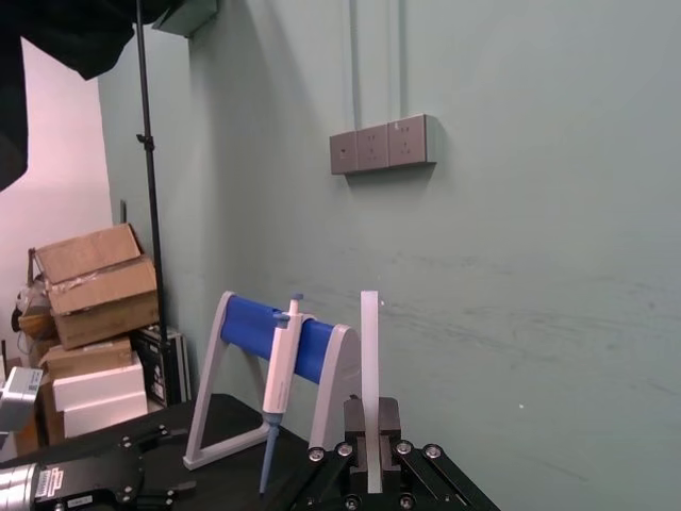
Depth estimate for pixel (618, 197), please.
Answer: Depth: 58.1 cm.
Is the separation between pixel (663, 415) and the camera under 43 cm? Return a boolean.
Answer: false
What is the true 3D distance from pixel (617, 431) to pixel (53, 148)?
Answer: About 271.0 cm.
